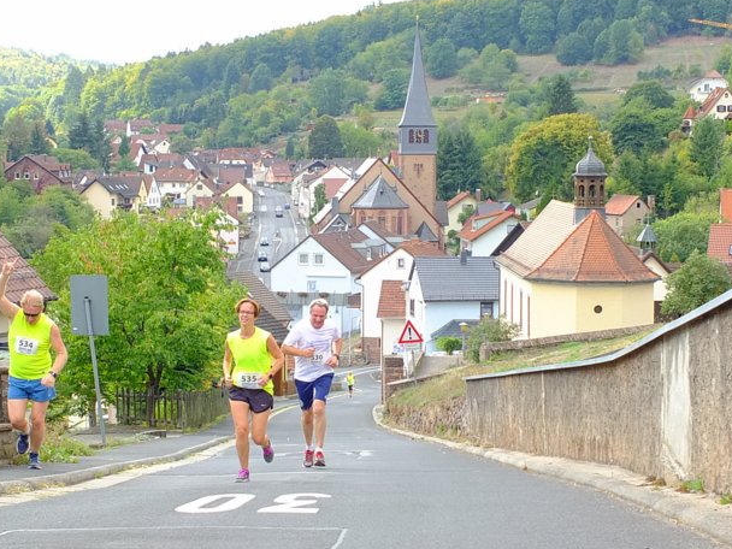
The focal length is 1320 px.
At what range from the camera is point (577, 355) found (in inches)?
1330

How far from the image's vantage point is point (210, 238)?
1423 inches

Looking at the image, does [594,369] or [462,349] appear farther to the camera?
[462,349]

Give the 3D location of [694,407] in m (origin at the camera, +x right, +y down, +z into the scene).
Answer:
(2.60, 1.06, 10.50)

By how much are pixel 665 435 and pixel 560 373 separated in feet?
21.8

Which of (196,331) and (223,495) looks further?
(196,331)

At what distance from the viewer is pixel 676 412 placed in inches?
438

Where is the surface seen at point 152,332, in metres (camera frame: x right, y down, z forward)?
(-5.31, 1.45, 32.78)

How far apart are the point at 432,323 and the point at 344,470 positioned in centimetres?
5417

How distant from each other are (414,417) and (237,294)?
7.57m

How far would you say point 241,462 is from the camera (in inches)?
501

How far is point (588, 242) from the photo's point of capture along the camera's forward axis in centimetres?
5417

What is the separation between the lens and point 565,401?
1786 cm

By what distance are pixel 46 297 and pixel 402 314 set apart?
5317cm

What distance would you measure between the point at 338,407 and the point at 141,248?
21.7 metres

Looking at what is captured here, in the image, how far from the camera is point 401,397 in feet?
140

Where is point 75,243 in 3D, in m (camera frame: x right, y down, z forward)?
(-8.07, -0.85, 36.66)

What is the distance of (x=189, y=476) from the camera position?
47.2ft

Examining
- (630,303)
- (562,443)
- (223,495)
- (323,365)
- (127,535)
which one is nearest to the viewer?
(127,535)

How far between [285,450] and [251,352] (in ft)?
38.5

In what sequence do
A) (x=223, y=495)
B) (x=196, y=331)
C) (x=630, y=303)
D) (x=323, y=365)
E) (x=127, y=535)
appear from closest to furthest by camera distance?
(x=127, y=535)
(x=223, y=495)
(x=323, y=365)
(x=196, y=331)
(x=630, y=303)

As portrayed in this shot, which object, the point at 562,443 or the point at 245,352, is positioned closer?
the point at 245,352

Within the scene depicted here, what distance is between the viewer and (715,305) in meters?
9.54
